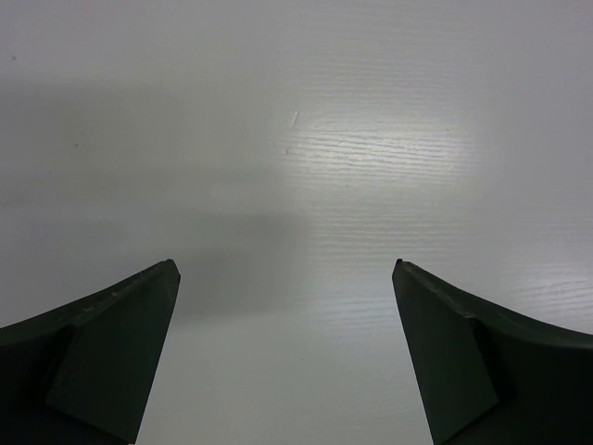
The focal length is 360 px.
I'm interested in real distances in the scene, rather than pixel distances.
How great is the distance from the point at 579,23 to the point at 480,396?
0.893 feet

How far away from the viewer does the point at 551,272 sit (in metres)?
0.274

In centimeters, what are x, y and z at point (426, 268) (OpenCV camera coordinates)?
(8.9, 3.2, 25.3)

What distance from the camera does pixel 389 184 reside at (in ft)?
0.772

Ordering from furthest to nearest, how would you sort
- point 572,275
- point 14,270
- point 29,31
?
point 572,275
point 14,270
point 29,31

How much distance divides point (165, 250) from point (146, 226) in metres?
0.018

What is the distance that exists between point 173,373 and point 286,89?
19.3 cm

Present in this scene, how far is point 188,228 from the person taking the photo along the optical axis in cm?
21.8

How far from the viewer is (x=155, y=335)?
0.125m

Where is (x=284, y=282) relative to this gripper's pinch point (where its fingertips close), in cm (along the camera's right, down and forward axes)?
(-0.3, 2.0, 8.7)

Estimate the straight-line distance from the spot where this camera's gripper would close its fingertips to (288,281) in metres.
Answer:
0.089

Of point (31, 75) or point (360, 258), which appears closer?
point (31, 75)

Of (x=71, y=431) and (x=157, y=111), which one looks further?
(x=157, y=111)

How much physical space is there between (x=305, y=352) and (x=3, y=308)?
185 millimetres

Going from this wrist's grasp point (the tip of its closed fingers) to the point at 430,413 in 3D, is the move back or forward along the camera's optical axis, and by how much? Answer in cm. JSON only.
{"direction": "back", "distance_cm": 4.1}

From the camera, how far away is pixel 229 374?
0.243m

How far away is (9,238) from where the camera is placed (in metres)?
0.201

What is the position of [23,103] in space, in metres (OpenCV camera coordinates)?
(-0.145, -0.063, 0.189)

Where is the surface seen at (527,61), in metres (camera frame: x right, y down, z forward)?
(0.149, -0.105, 0.235)

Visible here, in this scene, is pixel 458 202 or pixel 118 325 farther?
pixel 458 202

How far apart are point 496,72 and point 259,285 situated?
205mm

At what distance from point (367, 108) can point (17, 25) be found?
0.190m

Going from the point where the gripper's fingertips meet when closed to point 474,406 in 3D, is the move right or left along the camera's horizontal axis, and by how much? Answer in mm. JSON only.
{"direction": "right", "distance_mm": 46}

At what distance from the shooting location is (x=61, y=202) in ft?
0.663

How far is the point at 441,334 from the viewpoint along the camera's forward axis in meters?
0.098

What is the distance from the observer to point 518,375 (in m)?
0.063

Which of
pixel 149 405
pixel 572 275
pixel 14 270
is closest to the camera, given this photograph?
pixel 14 270
